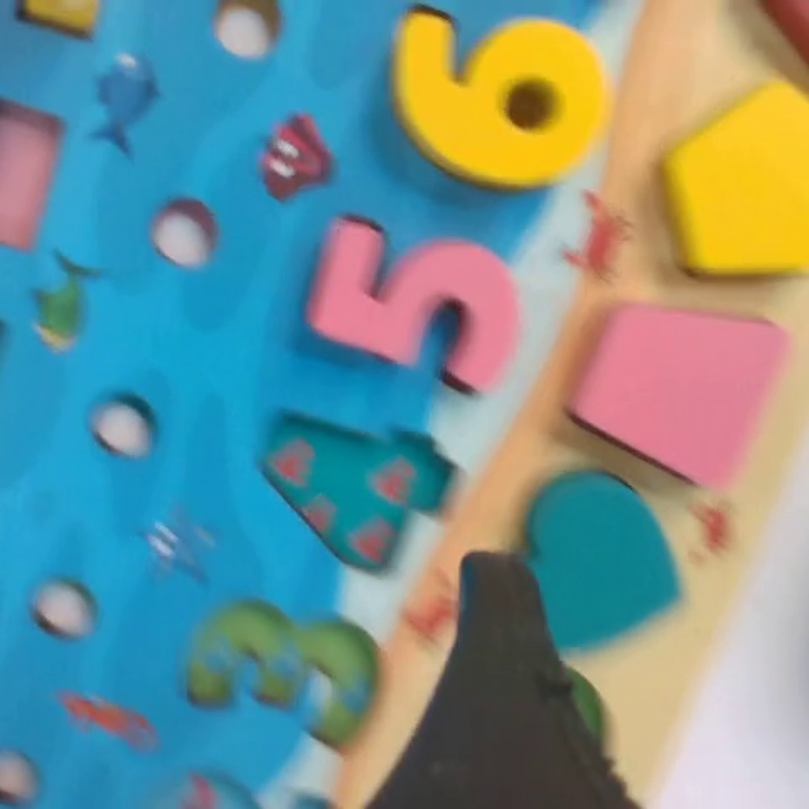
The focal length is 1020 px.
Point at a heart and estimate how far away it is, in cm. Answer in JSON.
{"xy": [600, 553], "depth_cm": 19.2}
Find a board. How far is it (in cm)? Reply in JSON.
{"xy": [80, 423], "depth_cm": 19.1}
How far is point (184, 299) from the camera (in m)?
0.187
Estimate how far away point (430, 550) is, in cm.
19.8
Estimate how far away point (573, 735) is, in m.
0.074
